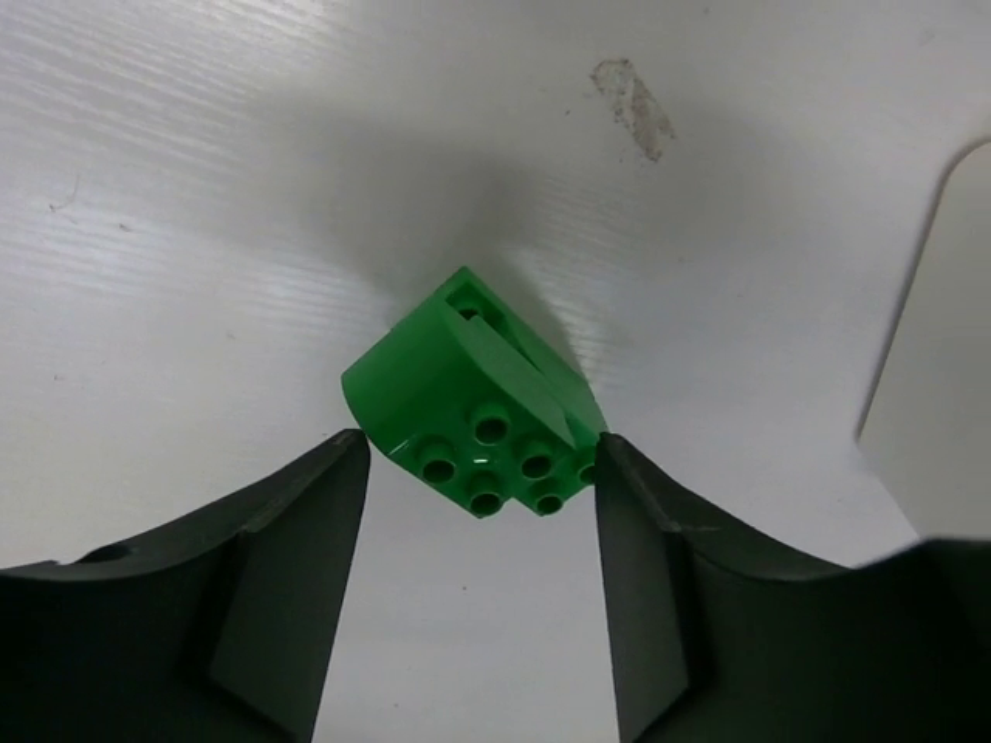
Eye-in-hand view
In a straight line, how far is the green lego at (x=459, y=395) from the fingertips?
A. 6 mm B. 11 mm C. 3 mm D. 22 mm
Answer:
D. 22 mm
